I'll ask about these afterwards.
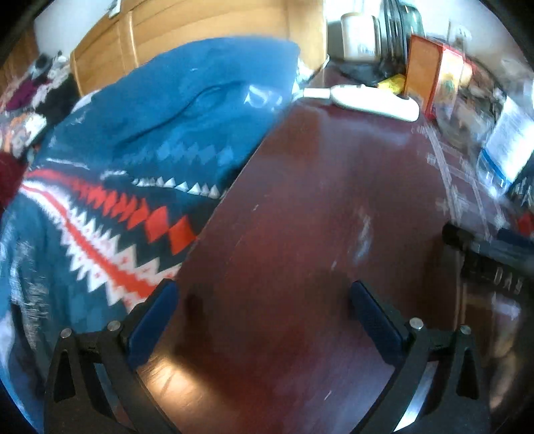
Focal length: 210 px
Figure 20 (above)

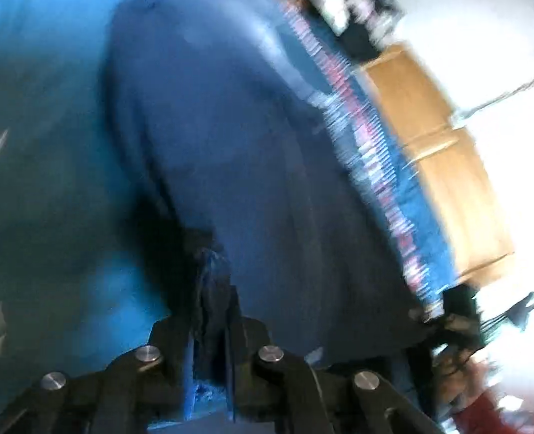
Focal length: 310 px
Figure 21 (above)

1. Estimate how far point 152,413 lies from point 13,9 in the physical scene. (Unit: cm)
23 centimeters
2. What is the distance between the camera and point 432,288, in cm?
98 centimeters
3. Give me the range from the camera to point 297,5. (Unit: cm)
165 centimeters
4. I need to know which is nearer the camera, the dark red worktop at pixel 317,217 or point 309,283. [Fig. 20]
point 309,283
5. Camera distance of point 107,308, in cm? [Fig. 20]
15 centimeters
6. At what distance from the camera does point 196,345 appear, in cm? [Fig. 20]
9 centimeters
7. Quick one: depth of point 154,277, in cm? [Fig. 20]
15 centimeters
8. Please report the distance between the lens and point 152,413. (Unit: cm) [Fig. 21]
6 centimeters
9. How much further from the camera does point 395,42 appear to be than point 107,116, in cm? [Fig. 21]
163 centimeters
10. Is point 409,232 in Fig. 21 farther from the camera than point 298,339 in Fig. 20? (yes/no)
yes
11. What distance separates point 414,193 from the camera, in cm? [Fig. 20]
14 centimeters
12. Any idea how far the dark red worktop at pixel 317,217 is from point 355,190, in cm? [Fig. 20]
4 centimeters
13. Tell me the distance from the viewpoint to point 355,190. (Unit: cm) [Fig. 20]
15 centimeters
